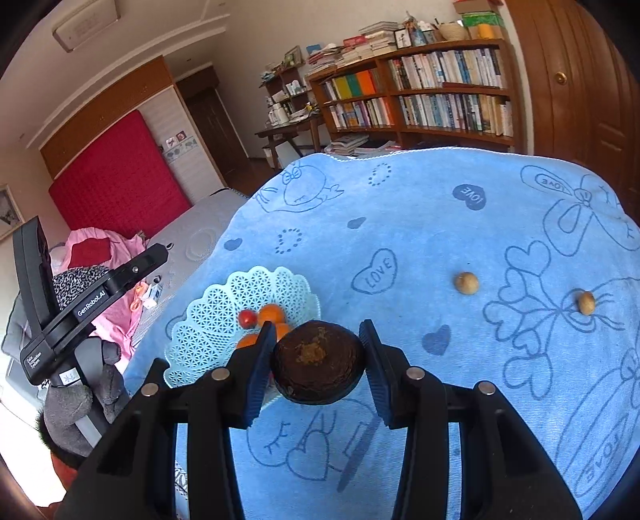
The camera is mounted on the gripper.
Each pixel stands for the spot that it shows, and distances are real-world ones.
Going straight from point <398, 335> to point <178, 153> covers three hundred ninety centimetres.
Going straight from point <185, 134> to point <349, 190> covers three hundred sixty-six centimetres.
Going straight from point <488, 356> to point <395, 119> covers one hundred sixty-four centimetres.
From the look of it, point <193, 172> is three hundred twenty centimetres from the camera.
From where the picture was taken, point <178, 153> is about two hundred ninety-nine centimetres away.
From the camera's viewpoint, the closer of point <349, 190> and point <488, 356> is point <488, 356>.
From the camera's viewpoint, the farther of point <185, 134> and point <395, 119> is point <185, 134>.
